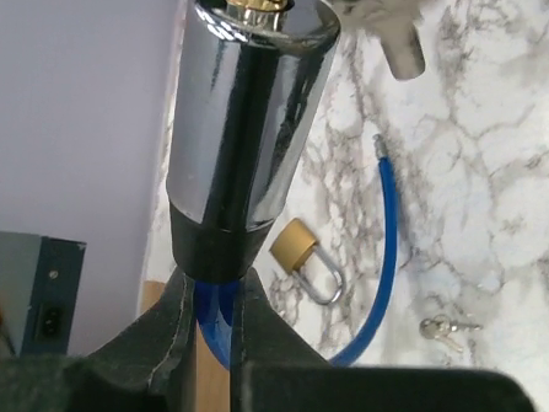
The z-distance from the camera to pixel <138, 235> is 817 mm.
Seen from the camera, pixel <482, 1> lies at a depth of 514 mm.
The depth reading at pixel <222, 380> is 625 mm.
